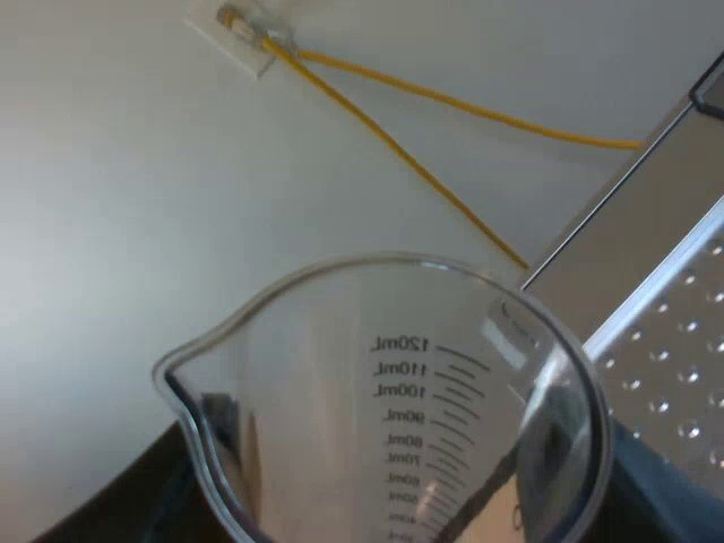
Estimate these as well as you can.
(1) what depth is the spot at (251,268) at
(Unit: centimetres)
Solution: 99.4 cm
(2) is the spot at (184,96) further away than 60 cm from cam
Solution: yes
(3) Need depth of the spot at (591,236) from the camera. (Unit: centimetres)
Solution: 37.2 cm
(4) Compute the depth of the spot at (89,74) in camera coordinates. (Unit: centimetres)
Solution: 83.7 cm
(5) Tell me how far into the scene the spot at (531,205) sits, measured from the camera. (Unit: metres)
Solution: 1.088 m
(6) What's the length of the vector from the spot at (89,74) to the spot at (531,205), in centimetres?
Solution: 65.7 cm
